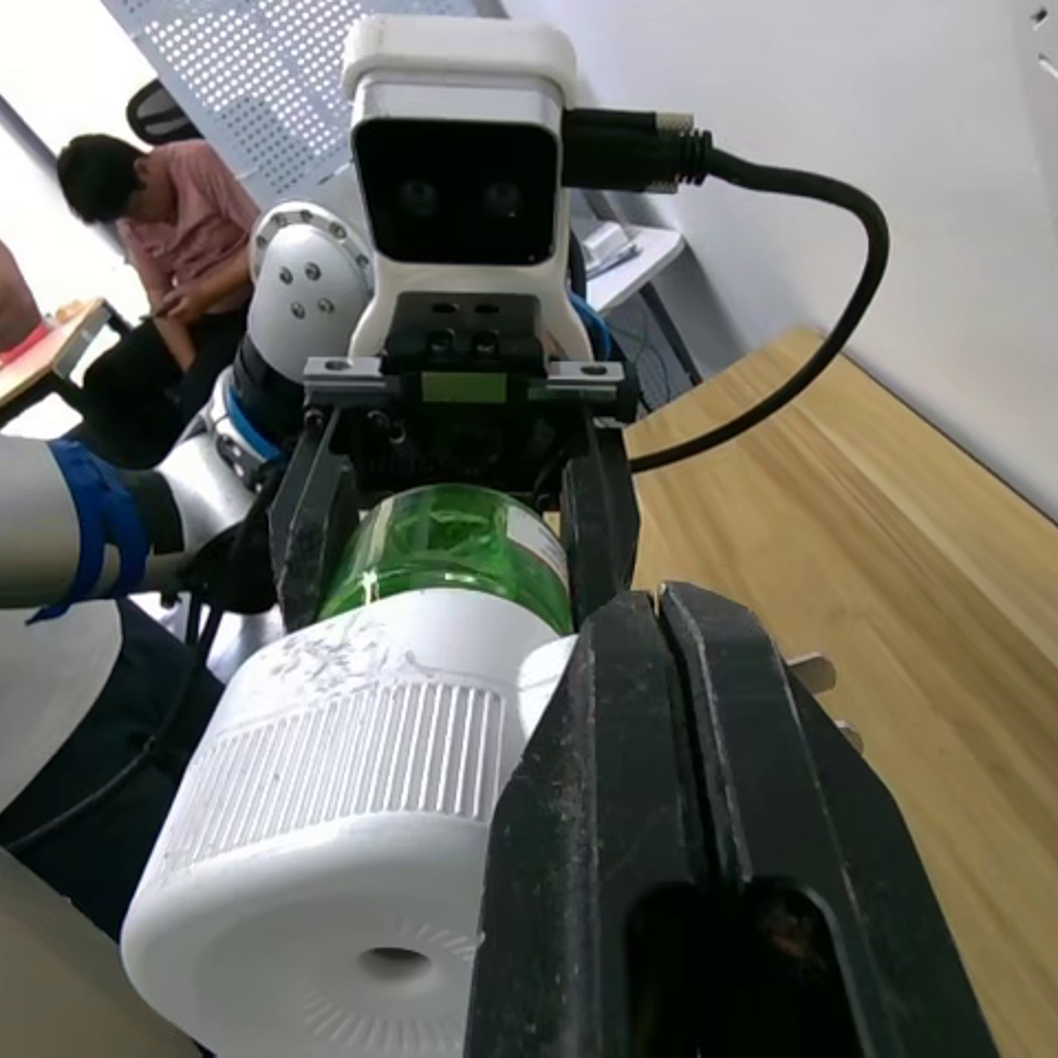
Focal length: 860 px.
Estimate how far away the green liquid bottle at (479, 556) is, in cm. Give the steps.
Actual size ~ 4.0 cm
Edge pixels: (349, 549), (564, 562)
Apparent size = sqrt((564 - 349)**2 + (562 - 549)**2) = 215 px
Depth = focal length * actual size / apparent size = 860 * 4.0 / 215 = 16.0 cm
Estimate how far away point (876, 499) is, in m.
0.55
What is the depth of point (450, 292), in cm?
20.7
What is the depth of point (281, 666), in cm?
11.3
